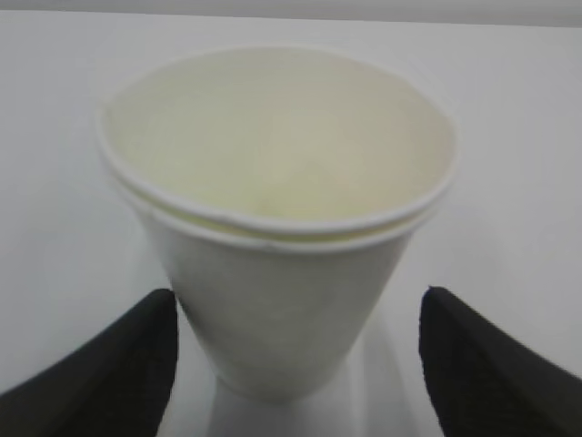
Taking depth into account, the surface at (126, 73) and the surface at (457, 35) are 241 mm apart.
Of the surface at (485, 357) and the surface at (568, 204), the camera is farther from the surface at (568, 204).
Relative to the camera, the surface at (126, 73) sits at a depth of 284 mm.
Measured from the camera, the surface at (354, 17) is 381 mm away.
In camera coordinates, the surface at (557, 137) has a depth of 248 mm.
